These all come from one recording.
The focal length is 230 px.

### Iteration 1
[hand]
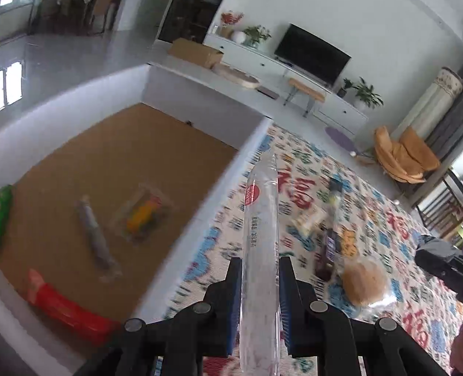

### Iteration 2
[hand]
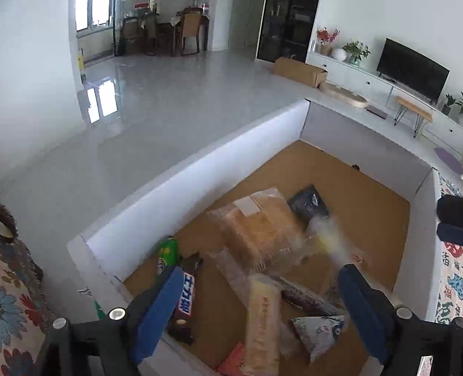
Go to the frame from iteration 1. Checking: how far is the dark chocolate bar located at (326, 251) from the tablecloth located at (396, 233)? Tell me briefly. roughly 35.7 centimeters
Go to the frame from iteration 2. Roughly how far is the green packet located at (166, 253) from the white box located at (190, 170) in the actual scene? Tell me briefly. ~10.0 centimeters
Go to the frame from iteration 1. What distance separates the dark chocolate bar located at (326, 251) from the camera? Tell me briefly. That's 34.4 centimeters.
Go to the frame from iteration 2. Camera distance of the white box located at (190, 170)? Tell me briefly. I'd say 25.4 centimeters.
